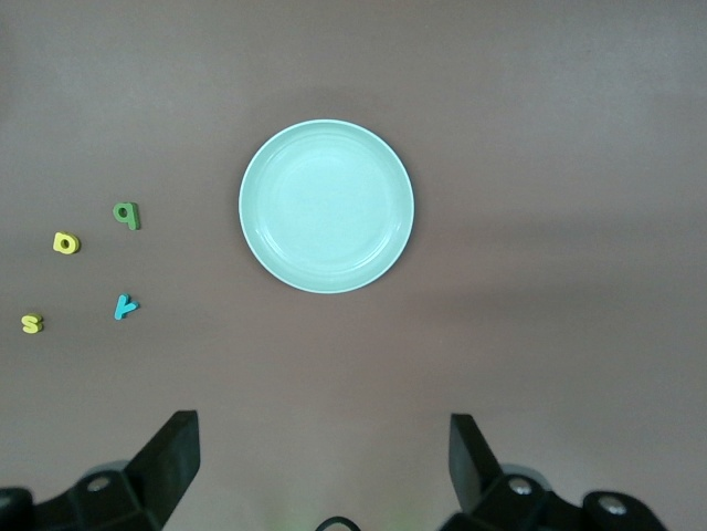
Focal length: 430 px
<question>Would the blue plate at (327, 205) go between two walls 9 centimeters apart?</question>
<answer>No.</answer>
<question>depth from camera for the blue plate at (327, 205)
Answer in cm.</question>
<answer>Looks like 50 centimeters.</answer>
